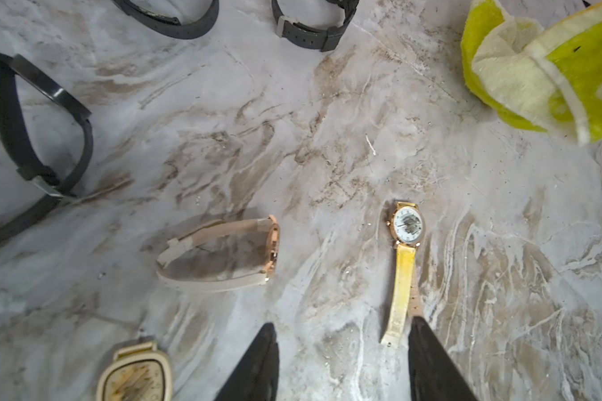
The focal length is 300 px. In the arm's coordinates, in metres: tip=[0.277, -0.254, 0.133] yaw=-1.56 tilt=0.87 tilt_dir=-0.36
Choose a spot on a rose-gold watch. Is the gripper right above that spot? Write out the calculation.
Rose-gold watch: pixel (221, 254)
Going straight down, the gripper lands at: (267, 303)
Error right in the image ≈ -0.033 m
Error up in the image ≈ 0.029 m
Image right, in the arm's axes = (cos(yaw), sin(yaw)) = (cos(-1.56), sin(-1.56)) = (0.011, -1.000)
Image up, in the arm's axes = (-sin(yaw), cos(yaw)) = (1.000, 0.011)
Move = error right · image right + error up · image up = -0.033 · (0.011, -1.000) + 0.029 · (1.000, 0.011) = (0.029, 0.033) m
Target = tip + move = (0.277, -0.254) + (0.029, 0.033) = (0.306, -0.221) m
Distance to move = √(0.029² + 0.033²) = 0.044 m
Lined up (within 0.02 m)? 0.044 ≥ 0.02, so no
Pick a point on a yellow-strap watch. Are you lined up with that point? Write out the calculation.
Yellow-strap watch: pixel (407, 228)
Going straight down, the gripper lands at: (267, 303)
Error right in the image ≈ 0.108 m
Error up in the image ≈ 0.051 m
Image right, in the arm's axes = (cos(yaw), sin(yaw)) = (cos(-1.56), sin(-1.56)) = (0.011, -1.000)
Image up, in the arm's axes = (-sin(yaw), cos(yaw)) = (1.000, 0.011)
Move = error right · image right + error up · image up = 0.108 · (0.011, -1.000) + 0.051 · (1.000, 0.011) = (0.052, -0.107) m
Target = tip + move = (0.277, -0.254) + (0.052, -0.107) = (0.329, -0.361) m
Distance to move = √(0.052² + (-0.107)²) = 0.119 m
Lined up (within 0.02 m)? 0.119 ≥ 0.02, so no
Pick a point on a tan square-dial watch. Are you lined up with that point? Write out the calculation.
Tan square-dial watch: pixel (132, 385)
Going straight down, the gripper lands at: (267, 303)
Error right in the image ≈ -0.070 m
Error up in the image ≈ -0.035 m
Image right, in the arm's axes = (cos(yaw), sin(yaw)) = (cos(-1.56), sin(-1.56)) = (0.011, -1.000)
Image up, in the arm's axes = (-sin(yaw), cos(yaw)) = (1.000, 0.011)
Move = error right · image right + error up · image up = -0.070 · (0.011, -1.000) + (-0.035) · (1.000, 0.011) = (-0.036, 0.070) m
Target = tip + move = (0.277, -0.254) + (-0.036, 0.070) = (0.241, -0.184) m
Distance to move = √((-0.036)² + 0.070²) = 0.079 m
Lined up (within 0.02 m)? 0.079 ≥ 0.02, so no
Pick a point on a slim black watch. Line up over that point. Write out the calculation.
Slim black watch: pixel (40, 123)
Going straight down, the gripper lands at: (267, 303)
Error right in the image ≈ -0.141 m
Error up in the image ≈ 0.098 m
Image right, in the arm's axes = (cos(yaw), sin(yaw)) = (cos(-1.56), sin(-1.56)) = (0.011, -1.000)
Image up, in the arm's axes = (-sin(yaw), cos(yaw)) = (1.000, 0.011)
Move = error right · image right + error up · image up = -0.141 · (0.011, -1.000) + 0.098 · (1.000, 0.011) = (0.096, 0.142) m
Target = tip + move = (0.277, -0.254) + (0.096, 0.142) = (0.373, -0.112) m
Distance to move = √(0.096² + 0.142²) = 0.171 m
Already lined up (within 0.02 m)? 0.171 ≥ 0.02, so no
